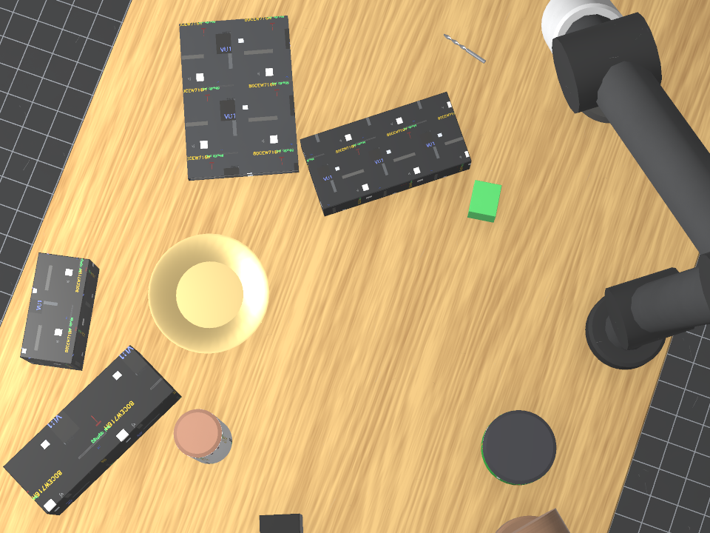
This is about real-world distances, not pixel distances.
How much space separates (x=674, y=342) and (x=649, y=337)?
0.877 m

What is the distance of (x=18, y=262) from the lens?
8.340 ft

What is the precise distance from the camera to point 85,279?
5.916 feet

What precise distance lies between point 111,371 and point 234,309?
6.70 inches

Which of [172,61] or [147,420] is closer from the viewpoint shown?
[147,420]

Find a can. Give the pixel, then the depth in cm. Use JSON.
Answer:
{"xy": [518, 447], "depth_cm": 179.4}

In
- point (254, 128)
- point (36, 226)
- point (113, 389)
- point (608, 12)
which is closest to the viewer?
point (608, 12)

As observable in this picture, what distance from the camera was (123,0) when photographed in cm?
261.9

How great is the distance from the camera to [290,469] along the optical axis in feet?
5.996

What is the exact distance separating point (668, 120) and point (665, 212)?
58.5 cm

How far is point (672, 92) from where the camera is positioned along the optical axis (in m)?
1.903

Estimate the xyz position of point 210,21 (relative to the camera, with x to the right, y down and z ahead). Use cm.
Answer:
(-17.7, -29.9, 191.4)

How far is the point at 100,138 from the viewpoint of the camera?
74.88 inches

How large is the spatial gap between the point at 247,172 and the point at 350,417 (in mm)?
318

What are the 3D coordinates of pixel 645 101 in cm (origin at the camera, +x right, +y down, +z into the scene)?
(24.4, -13.9, 131.6)

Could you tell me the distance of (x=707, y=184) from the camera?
1.269m

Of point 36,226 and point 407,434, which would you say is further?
point 36,226

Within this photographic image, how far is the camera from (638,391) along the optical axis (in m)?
1.839
